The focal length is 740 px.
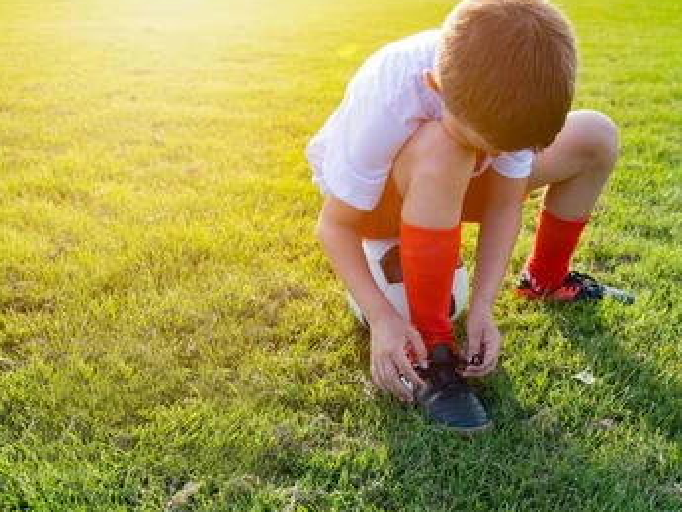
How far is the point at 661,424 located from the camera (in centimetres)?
155

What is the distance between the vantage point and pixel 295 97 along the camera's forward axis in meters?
5.18

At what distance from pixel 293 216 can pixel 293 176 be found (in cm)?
53

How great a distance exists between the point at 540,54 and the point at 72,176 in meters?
2.50

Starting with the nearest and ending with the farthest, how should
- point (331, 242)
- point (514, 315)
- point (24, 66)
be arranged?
1. point (331, 242)
2. point (514, 315)
3. point (24, 66)

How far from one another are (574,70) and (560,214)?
0.79 meters

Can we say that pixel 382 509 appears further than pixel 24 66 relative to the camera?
No

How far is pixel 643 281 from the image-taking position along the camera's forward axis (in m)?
2.26

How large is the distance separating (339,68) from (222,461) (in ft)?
17.9

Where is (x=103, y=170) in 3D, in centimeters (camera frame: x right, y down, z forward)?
(-102, -36, 340)

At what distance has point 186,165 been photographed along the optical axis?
3517mm

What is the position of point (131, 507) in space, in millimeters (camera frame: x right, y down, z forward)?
(-381, 461, 1378)

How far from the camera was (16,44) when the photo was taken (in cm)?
810

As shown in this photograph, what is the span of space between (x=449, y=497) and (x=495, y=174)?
805 mm

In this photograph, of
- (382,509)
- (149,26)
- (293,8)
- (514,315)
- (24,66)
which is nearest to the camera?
(382,509)

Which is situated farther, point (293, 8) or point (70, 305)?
point (293, 8)

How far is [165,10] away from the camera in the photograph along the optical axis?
1402 cm

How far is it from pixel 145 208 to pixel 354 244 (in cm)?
141

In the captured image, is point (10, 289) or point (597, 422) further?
point (10, 289)

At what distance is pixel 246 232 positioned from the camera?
262 cm

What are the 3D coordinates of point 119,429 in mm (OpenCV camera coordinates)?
(-458, 366, 1586)

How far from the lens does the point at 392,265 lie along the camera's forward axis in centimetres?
193

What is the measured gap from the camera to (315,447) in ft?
5.00
